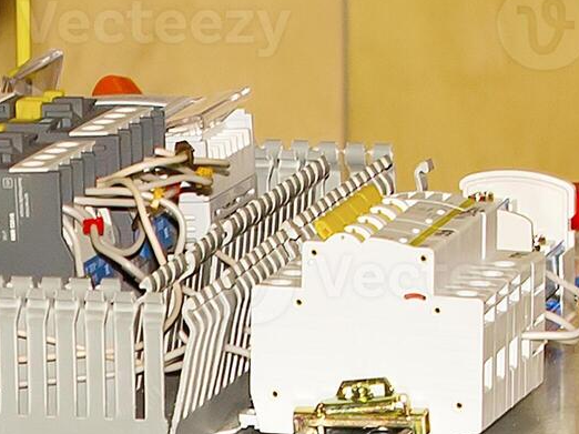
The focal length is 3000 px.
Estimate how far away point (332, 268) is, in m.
1.086
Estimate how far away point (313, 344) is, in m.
1.090
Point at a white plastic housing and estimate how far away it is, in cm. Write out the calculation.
Location: (405, 313)
Edges: (252, 349), (542, 283)
Size in the image = √((542 - 252)² + (349 - 283)²) = 297 px
Actual size ≈ 10.8 cm
Depth = focal length · actual size / size in the image = 3000 · 10.8 / 297 = 109.1 cm
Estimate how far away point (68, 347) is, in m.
1.069
